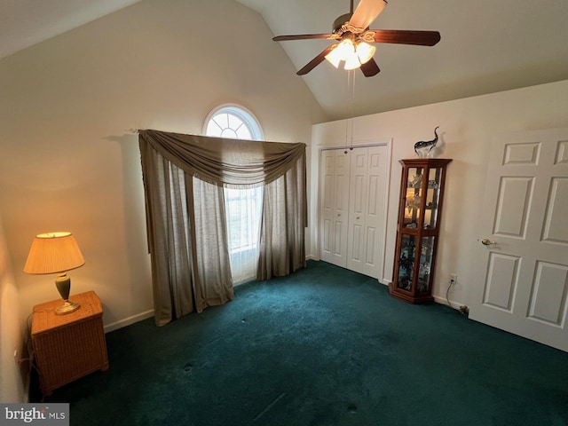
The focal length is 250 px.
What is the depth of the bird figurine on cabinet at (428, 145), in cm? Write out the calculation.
Endpoints: (413, 148), (438, 128)
Physical size ≈ 38.3 cm
Size in pixels = √((438 − 413)² + (148 − 128)²) = 32 px
Depth = focal length × physical size ÷ size in pixels = 250 × 38.3 ÷ 32 = 299.2 cm
